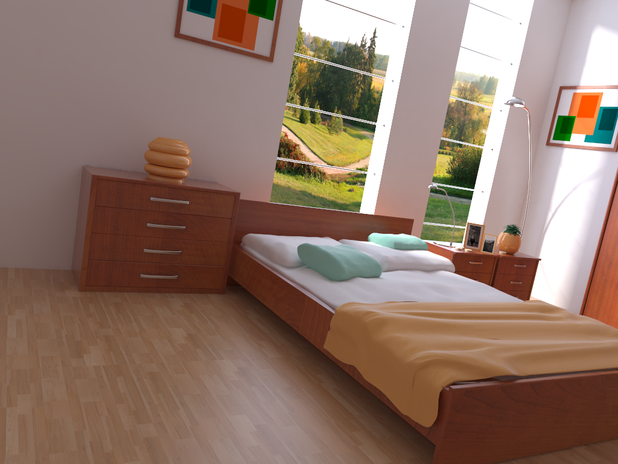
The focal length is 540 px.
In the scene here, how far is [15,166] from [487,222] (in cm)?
368

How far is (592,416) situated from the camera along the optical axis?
2.06 metres

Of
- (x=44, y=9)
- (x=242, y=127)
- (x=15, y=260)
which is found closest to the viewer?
(x=44, y=9)

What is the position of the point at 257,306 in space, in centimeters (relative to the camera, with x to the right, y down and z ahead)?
(-30, 43, 309)

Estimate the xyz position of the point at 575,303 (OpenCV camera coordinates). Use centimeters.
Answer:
(219, 59, 441)

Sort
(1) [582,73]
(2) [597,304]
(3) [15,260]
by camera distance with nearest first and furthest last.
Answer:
(3) [15,260] < (2) [597,304] < (1) [582,73]

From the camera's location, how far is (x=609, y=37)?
4323 millimetres

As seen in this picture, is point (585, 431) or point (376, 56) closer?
point (585, 431)

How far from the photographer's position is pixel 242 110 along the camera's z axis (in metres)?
3.44

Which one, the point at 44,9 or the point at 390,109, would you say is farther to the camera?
the point at 390,109

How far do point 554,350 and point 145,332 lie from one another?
5.69 feet

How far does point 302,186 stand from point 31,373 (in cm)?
444

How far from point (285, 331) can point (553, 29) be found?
367cm

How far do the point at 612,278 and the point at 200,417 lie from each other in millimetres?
3126

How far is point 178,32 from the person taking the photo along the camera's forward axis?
10.3 ft

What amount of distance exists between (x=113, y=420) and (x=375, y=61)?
5263mm

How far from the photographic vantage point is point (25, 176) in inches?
116

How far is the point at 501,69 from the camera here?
15.3 ft

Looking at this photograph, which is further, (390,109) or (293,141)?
(293,141)

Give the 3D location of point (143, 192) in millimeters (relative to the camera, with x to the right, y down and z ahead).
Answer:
(-881, -211, 2858)

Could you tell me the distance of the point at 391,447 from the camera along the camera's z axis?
1.82 m

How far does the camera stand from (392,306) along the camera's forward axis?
7.66 feet

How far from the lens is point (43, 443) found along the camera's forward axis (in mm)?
1505
